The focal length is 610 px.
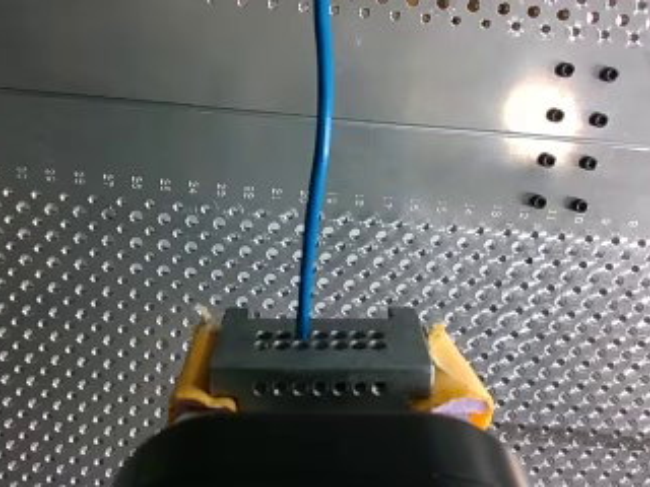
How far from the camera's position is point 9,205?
0.436m

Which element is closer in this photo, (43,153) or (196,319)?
(43,153)

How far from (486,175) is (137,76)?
251mm

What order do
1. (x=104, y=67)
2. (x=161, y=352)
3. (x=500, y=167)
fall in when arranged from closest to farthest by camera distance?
1. (x=104, y=67)
2. (x=500, y=167)
3. (x=161, y=352)

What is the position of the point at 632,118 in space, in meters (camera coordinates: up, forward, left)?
(0.086, 0.432, -0.212)

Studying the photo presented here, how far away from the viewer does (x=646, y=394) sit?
49.3cm

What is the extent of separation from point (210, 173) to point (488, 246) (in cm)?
21.1

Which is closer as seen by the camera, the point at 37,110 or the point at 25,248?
the point at 37,110

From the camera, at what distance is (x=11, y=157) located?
427mm

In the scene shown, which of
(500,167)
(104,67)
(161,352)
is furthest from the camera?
(161,352)

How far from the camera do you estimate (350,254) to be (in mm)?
455

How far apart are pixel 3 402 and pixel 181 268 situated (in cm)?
18.7

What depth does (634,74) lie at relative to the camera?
0.424 metres

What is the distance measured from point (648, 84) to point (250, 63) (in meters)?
0.270

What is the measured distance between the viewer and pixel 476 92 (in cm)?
42.4

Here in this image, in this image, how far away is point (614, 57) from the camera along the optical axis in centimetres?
42.0

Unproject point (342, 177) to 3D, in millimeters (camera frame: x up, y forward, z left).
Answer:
(47, 437, -12)

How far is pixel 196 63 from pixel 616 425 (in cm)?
42.8

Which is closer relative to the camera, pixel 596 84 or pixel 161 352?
pixel 596 84

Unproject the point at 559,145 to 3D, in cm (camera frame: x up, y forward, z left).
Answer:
(6.9, 43.6, -16.4)

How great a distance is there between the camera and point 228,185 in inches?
17.20

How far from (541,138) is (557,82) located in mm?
39

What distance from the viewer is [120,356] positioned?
1.548 ft
